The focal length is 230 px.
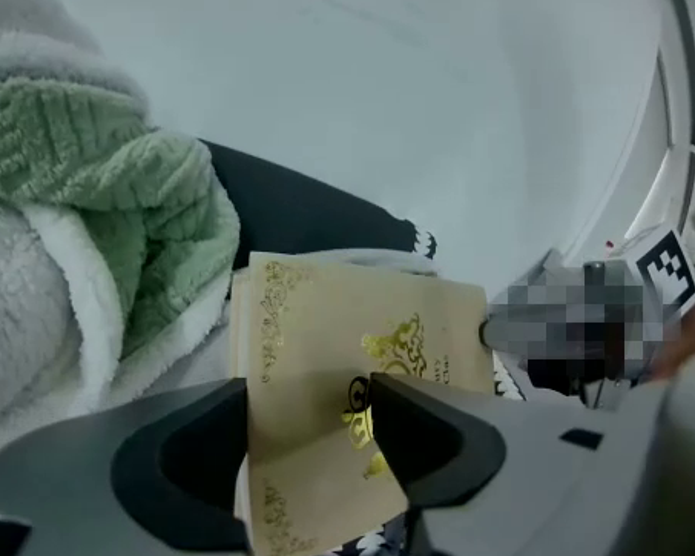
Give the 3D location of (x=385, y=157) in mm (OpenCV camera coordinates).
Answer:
(75, -218, 393)

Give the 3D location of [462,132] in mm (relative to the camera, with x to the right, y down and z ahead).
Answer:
(237, -279, 395)

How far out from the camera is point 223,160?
0.948 ft

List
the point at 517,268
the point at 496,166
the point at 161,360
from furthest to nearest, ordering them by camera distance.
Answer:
1. the point at 517,268
2. the point at 496,166
3. the point at 161,360

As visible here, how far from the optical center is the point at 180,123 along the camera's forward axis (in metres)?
0.26

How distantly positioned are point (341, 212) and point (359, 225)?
1.51 inches

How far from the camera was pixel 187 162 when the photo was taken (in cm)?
16.6

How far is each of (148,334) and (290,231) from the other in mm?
229

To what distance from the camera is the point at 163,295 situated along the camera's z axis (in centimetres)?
17.9

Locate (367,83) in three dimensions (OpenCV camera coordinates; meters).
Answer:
(0.043, -0.311, 0.305)

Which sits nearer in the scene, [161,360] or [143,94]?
[161,360]

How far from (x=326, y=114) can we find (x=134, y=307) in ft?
1.24

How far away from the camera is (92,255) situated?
0.330 feet

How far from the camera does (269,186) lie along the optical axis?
0.32m

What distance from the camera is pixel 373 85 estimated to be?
0.31 m

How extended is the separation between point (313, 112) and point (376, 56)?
14.2 centimetres

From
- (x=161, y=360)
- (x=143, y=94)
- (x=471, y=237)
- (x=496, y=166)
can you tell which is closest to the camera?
(x=161, y=360)

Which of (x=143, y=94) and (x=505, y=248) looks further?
(x=505, y=248)

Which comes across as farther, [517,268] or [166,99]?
[517,268]

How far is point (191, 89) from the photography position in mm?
234

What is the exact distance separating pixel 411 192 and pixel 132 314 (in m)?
0.49

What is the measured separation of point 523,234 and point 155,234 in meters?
0.86

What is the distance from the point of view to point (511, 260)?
672 millimetres
